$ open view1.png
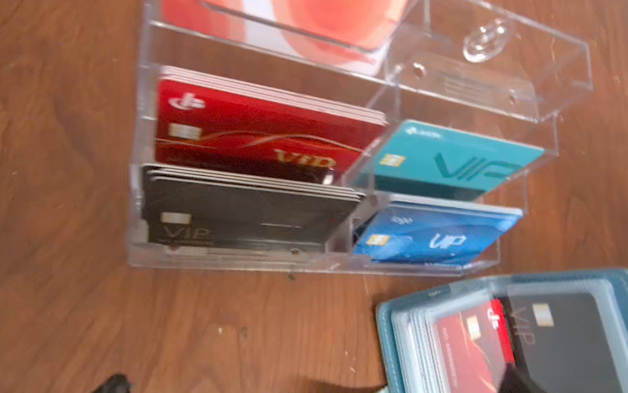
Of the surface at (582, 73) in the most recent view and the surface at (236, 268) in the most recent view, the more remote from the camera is the surface at (582, 73) in the most recent view.
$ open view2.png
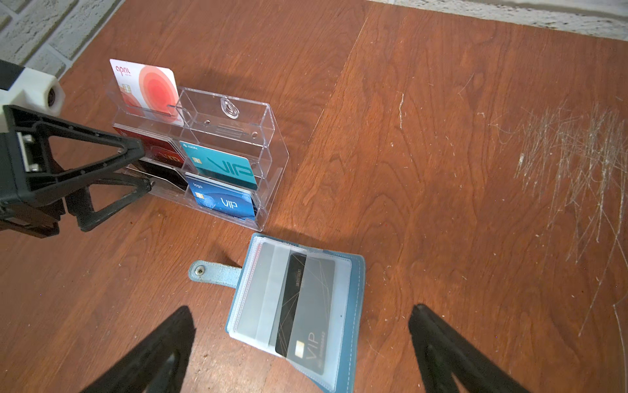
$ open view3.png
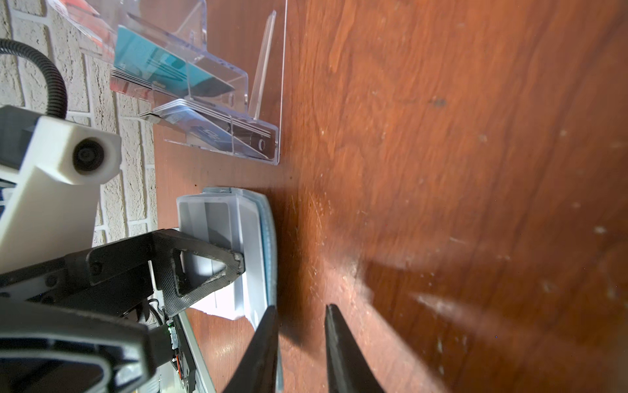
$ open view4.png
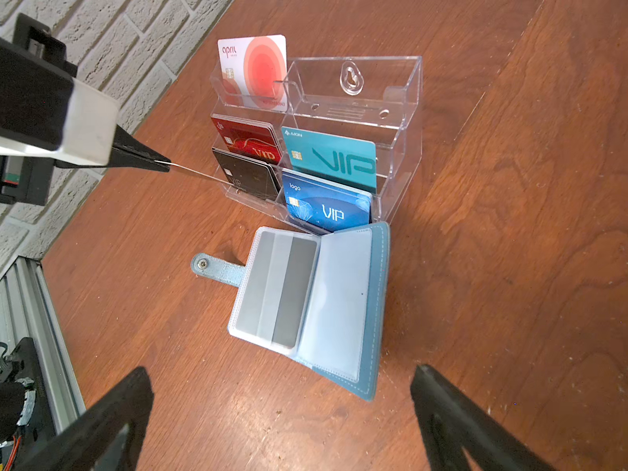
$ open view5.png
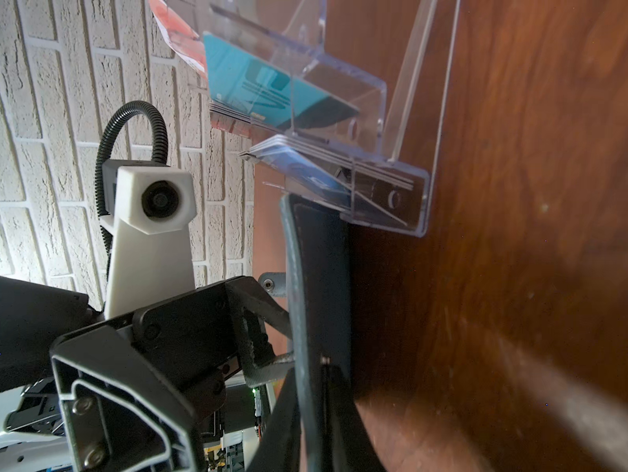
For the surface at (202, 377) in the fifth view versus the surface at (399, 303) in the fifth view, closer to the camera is the surface at (399, 303) in the fifth view.
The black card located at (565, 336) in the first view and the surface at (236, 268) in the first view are 0.173 meters apart.
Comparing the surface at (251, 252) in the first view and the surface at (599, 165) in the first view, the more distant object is the surface at (599, 165) in the first view.
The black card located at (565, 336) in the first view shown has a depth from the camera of 0.197 meters.
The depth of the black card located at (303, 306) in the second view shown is 0.208 meters.
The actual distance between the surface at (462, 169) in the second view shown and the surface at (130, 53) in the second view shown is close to 0.592 meters.
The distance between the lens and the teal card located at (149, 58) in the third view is 0.121 meters.
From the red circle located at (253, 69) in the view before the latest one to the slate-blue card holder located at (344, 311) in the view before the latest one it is 0.217 meters.
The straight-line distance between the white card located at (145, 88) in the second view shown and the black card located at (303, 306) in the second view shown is 0.278 meters.
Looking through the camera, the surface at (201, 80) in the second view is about 0.374 meters away.
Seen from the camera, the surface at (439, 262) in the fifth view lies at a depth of 0.094 meters.
